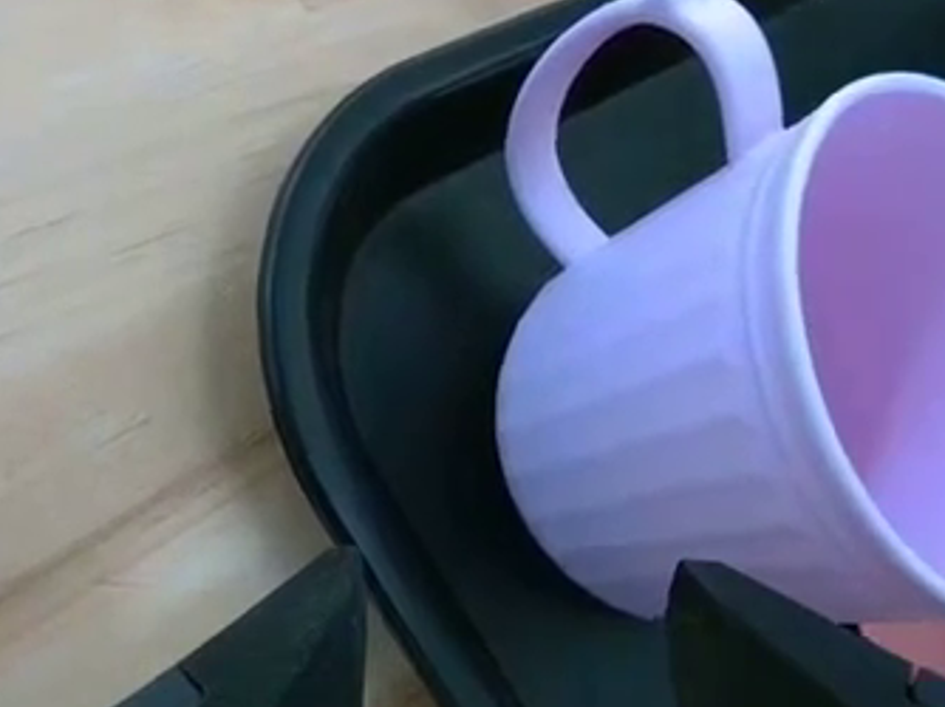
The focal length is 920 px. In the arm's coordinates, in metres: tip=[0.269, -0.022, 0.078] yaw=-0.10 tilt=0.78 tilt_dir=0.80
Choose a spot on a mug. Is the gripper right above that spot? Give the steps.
Mug: pixel (796, 394)
Going straight down, the gripper lands at: (282, 612)
Error right in the picture ≈ 0.034 m
Error up in the picture ≈ 0.025 m
Picture right, in the arm's axes = (cos(yaw), sin(yaw)) = (cos(-0.10), sin(-0.10)) = (0.995, -0.100)
Picture up, in the arm's axes = (-sin(yaw), cos(yaw)) = (0.100, 0.995)
Move = error right × picture right + error up × picture up = 0.034 × (0.995, -0.100) + 0.025 × (0.100, 0.995) = (0.036, 0.021) m
Target = tip + move = (0.269, -0.022) + (0.036, 0.021) = (0.305, -0.001) m
Length of the move = √(0.036² + 0.021²) = 0.042 m
Lined up (within 0.02 m)? 0.042 ≥ 0.02, so no
